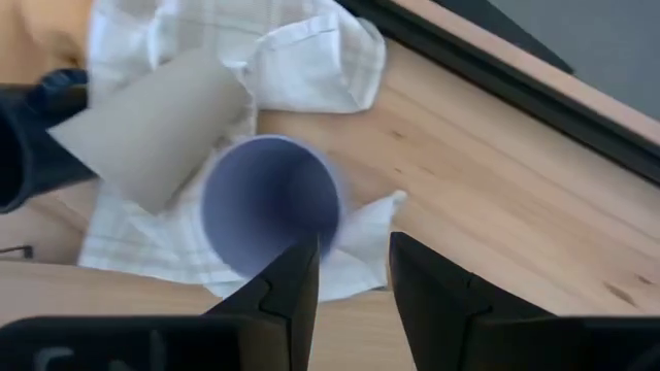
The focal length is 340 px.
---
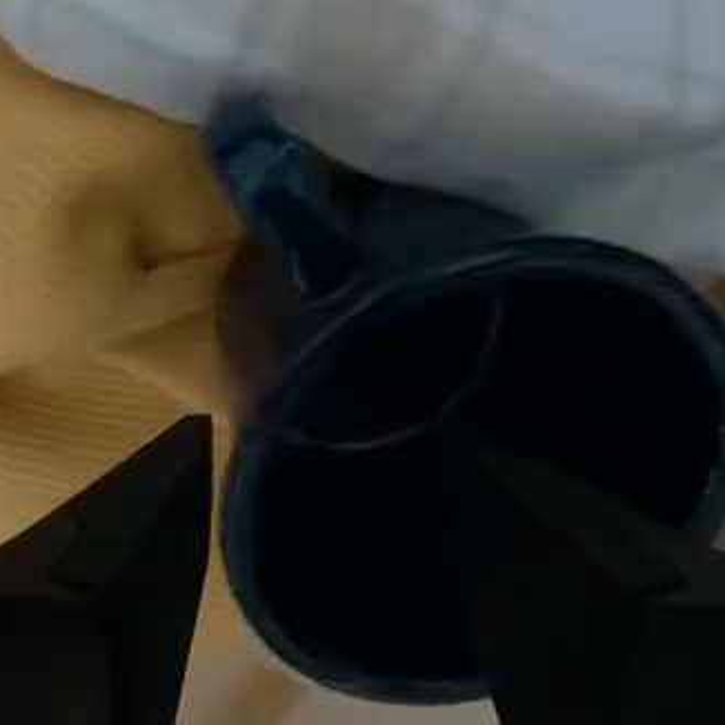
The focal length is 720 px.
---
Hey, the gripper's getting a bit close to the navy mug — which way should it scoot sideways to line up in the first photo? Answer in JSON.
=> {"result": "left"}
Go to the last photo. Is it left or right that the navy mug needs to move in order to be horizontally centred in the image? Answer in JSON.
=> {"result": "left"}
